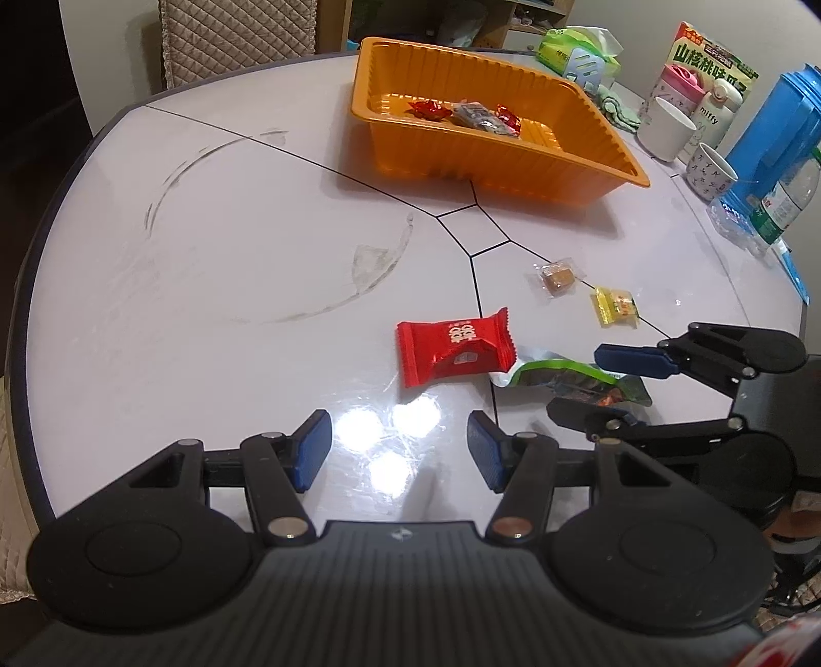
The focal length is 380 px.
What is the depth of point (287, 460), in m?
0.10
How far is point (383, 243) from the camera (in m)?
0.27
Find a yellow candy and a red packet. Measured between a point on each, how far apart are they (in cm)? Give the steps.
Yellow candy: at (615, 306), depth ≈ 27.0 cm
Red packet: at (453, 352), depth ≈ 20.6 cm
Gap across the image ≈ 14.5 cm
Depth gap = 27.0 - 20.6 = 6.4 cm
Total distance = sqrt(gap across the image^2 + depth gap^2) = sqrt(14.5^2 + 6.4^2) = 15.8 cm
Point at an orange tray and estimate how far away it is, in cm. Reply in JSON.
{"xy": [589, 170], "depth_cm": 28.5}
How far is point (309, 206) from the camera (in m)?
0.28
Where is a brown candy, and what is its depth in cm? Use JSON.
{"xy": [556, 275], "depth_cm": 27.2}
